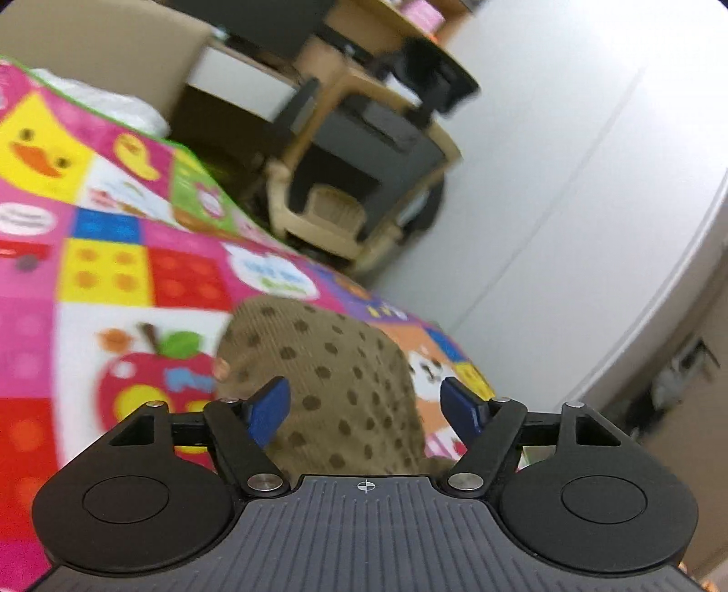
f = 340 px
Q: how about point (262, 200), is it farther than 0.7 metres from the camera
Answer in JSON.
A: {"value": true}
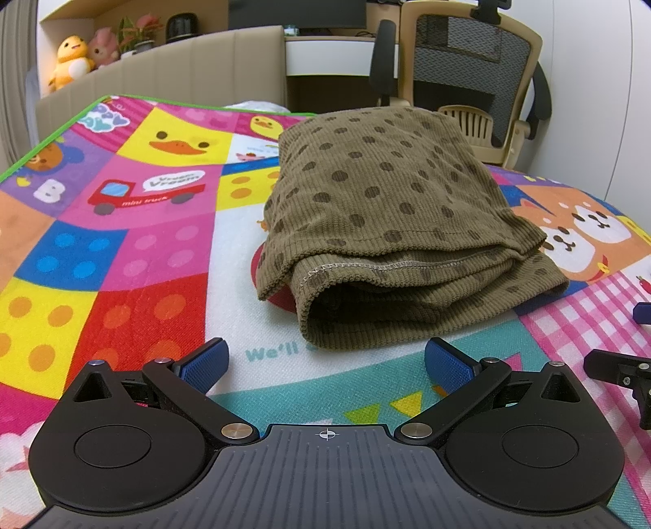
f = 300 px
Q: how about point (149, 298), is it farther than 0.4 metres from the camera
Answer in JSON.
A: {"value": false}
